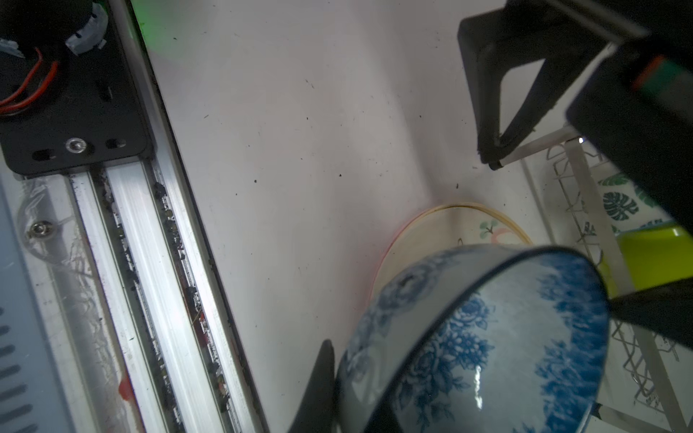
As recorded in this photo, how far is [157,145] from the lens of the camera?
179 millimetres

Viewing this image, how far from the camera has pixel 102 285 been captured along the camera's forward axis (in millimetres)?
158

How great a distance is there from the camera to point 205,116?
0.193m

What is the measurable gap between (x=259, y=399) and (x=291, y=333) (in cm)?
4.7

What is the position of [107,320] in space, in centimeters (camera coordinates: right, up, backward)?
(-15.3, -6.5, -15.6)

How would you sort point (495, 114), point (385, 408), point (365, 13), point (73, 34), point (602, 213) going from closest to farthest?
point (385, 408) → point (495, 114) → point (73, 34) → point (602, 213) → point (365, 13)

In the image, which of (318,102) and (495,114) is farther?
(318,102)

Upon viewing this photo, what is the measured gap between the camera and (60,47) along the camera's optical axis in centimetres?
15.6

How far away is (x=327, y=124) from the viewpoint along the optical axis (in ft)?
0.752

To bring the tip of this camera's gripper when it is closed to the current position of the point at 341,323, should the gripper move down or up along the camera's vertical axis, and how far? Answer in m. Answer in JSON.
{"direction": "down", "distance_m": 0.039}

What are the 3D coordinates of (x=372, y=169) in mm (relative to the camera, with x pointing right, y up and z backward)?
(27, 40, -240)

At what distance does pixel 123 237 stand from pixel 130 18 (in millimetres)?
155

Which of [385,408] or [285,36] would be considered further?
[285,36]

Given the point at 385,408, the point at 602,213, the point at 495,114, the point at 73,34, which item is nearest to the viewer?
the point at 385,408

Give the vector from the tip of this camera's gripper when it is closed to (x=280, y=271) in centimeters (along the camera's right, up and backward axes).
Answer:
(-5.2, 0.6, -10.4)

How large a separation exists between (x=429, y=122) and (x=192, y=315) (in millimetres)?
280

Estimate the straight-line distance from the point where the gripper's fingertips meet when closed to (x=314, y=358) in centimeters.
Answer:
12.3

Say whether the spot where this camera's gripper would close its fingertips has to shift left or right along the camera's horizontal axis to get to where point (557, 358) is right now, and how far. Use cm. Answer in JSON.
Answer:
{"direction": "right", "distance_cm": 9.8}

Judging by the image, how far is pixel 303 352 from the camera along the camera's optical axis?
19.6cm

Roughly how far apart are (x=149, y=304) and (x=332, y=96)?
0.215 metres

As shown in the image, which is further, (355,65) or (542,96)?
(355,65)

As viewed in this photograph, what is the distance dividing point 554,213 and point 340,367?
38.5 cm

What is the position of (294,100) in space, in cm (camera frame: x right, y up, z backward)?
(-4.6, 9.5, -22.1)

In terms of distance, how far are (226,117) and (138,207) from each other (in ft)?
0.293

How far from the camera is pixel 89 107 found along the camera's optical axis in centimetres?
16.1

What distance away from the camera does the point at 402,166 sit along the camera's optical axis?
0.830ft

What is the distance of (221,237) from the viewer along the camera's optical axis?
0.187 meters
